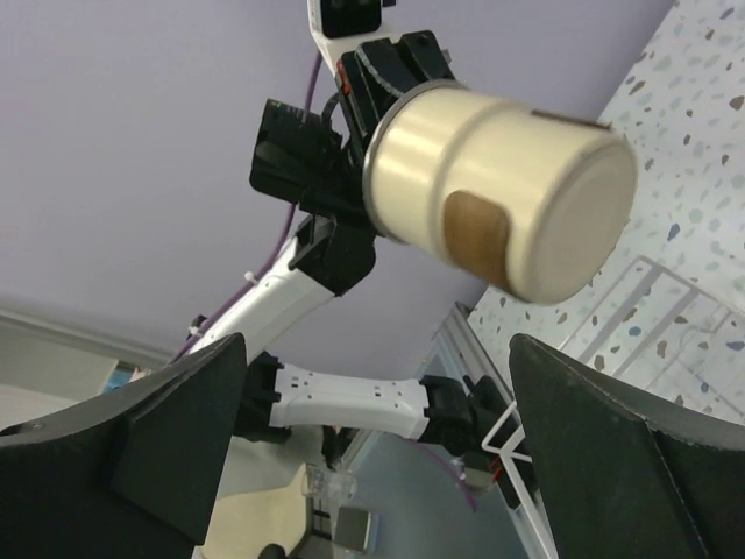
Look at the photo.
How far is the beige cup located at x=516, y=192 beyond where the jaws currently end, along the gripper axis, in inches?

About 1.3 inches.

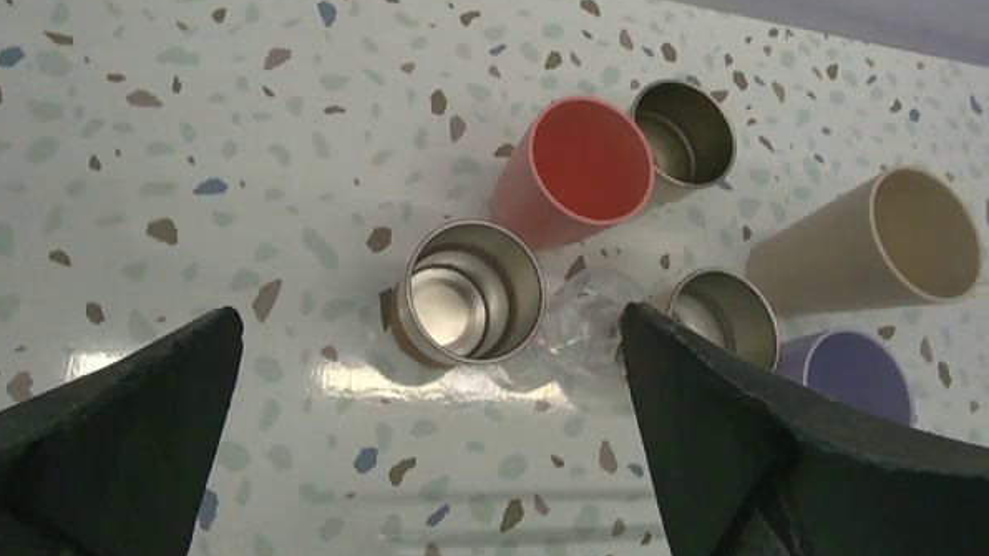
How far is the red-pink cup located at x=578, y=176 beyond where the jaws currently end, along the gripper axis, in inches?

About 8.8 inches.

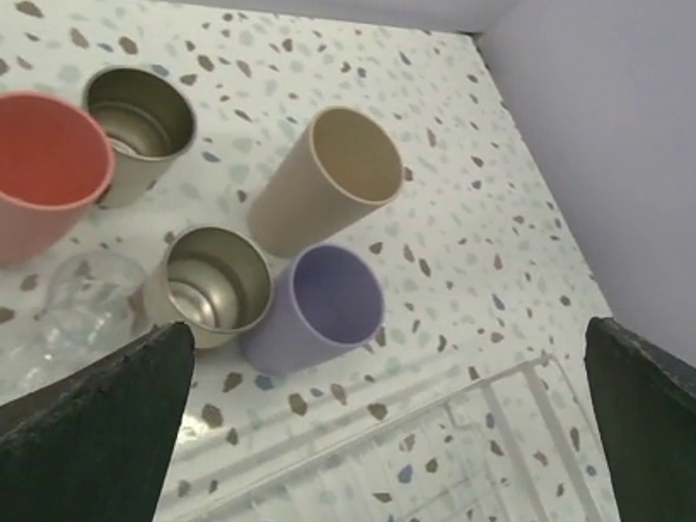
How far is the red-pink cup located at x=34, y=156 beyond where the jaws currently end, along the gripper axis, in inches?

About 9.2 inches.

